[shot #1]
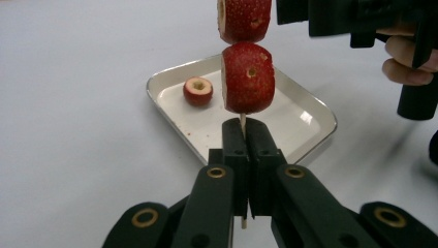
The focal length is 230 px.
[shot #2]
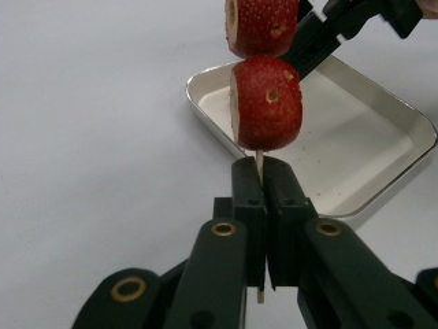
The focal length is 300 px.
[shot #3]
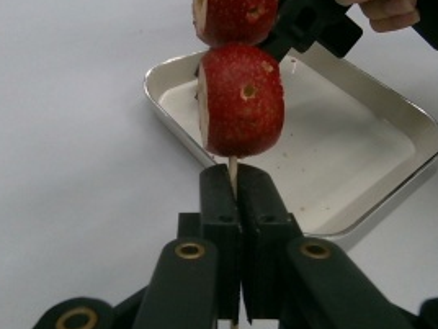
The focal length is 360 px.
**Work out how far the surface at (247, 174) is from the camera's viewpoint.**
roughly 10 cm

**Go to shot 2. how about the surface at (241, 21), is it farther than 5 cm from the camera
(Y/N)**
Y

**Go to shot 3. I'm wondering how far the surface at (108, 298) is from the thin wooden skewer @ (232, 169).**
roughly 9 cm

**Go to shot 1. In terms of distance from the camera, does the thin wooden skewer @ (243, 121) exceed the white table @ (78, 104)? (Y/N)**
N

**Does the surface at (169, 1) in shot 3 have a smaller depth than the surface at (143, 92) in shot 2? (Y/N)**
N

